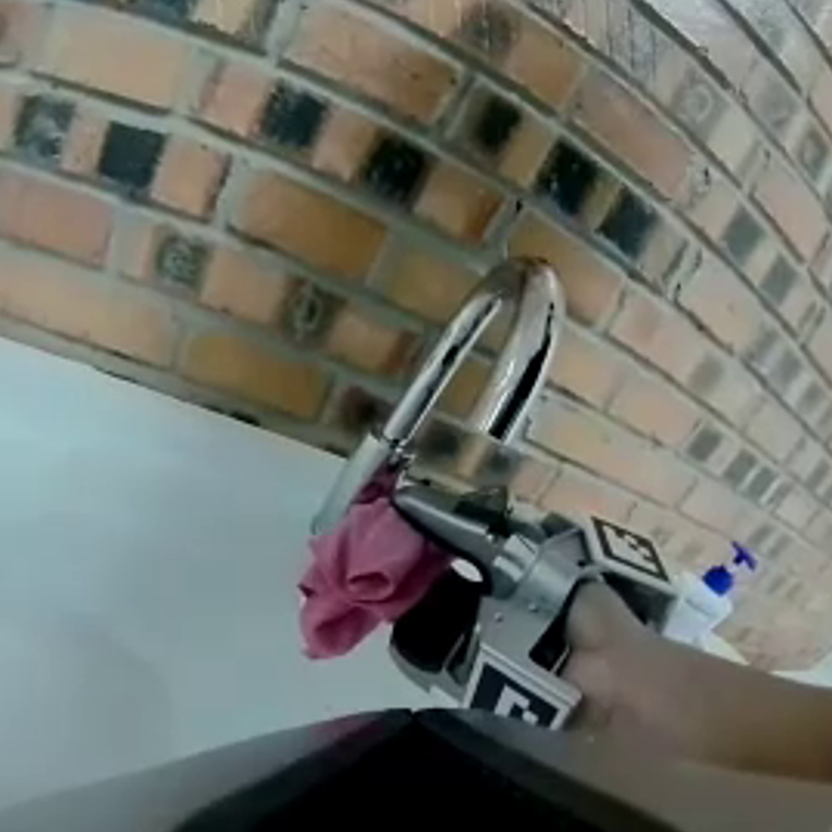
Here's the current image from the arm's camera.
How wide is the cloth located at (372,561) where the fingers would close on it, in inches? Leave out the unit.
3.8
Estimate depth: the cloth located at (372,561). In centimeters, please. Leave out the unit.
28.3
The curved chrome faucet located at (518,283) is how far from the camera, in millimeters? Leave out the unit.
215
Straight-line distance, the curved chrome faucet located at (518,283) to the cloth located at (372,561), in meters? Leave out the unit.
0.179
